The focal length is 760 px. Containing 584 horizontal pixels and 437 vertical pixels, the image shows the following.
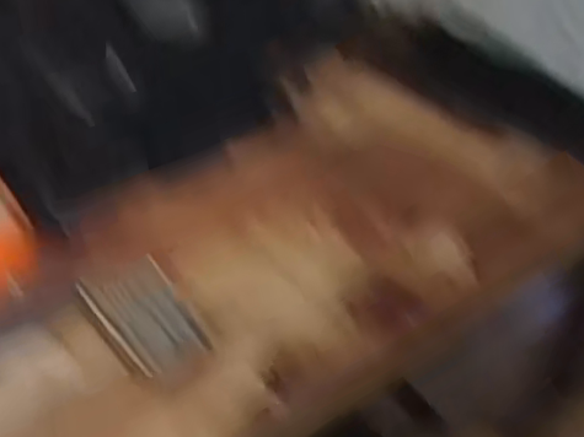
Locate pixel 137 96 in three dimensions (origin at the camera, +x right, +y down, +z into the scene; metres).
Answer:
(-0.138, -0.109, 0.672)

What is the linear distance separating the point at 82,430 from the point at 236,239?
0.657 feet

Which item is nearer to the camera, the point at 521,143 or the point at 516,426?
the point at 521,143

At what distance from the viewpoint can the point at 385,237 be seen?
2.087ft

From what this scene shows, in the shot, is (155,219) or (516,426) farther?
(516,426)

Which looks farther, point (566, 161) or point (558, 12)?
point (558, 12)

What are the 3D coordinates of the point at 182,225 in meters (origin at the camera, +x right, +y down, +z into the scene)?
(-0.090, 0.006, 0.621)

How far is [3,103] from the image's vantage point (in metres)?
0.628

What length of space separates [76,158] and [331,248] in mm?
226

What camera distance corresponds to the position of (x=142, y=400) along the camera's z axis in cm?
49.8

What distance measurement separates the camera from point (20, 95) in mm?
635

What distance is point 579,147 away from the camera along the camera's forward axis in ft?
2.121

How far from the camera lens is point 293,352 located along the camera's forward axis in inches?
20.84

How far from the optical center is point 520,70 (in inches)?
26.61

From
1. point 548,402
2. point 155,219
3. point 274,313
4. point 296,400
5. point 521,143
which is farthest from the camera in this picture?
point 548,402

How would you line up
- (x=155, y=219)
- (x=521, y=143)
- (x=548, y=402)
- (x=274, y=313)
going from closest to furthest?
1. (x=274, y=313)
2. (x=155, y=219)
3. (x=521, y=143)
4. (x=548, y=402)

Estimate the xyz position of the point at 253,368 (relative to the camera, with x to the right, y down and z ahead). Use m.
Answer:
(-0.026, 0.103, 0.520)

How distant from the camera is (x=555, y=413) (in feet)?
2.748

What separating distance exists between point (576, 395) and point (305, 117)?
1.331 ft

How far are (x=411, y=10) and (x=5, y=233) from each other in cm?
51.3

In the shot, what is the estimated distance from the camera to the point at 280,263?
0.595 meters

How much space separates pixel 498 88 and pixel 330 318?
11.19 inches

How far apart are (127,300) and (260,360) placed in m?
0.104
